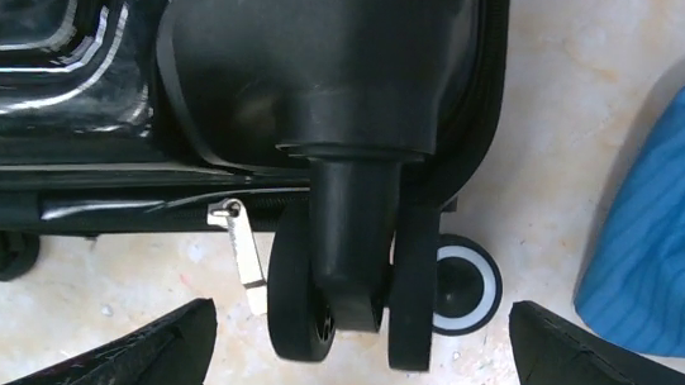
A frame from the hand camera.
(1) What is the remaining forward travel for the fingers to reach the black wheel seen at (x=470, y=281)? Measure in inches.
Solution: Approx. 2.9 in
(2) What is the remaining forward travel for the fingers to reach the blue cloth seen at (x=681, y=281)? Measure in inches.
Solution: Approx. 3.3 in
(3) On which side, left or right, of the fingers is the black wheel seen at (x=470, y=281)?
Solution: Right
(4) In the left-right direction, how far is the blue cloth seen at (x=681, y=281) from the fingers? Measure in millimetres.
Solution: Right: 185 mm
